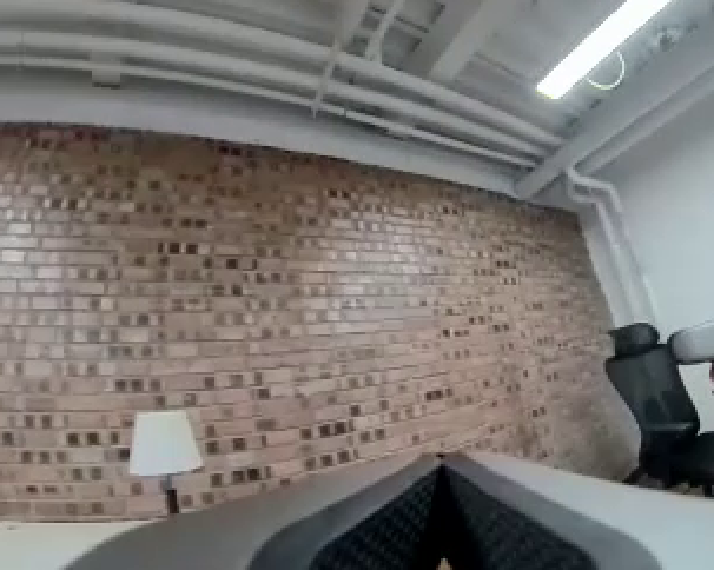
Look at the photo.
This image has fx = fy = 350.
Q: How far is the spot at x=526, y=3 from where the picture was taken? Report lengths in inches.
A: 57.3 in.
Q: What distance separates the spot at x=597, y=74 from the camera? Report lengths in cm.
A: 184.1 cm.
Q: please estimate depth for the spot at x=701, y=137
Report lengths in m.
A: 1.619 m.
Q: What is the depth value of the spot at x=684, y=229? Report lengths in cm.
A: 178.7 cm.
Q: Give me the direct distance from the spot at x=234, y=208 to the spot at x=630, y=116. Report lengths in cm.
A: 226.2 cm.
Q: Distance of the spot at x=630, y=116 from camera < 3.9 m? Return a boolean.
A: True
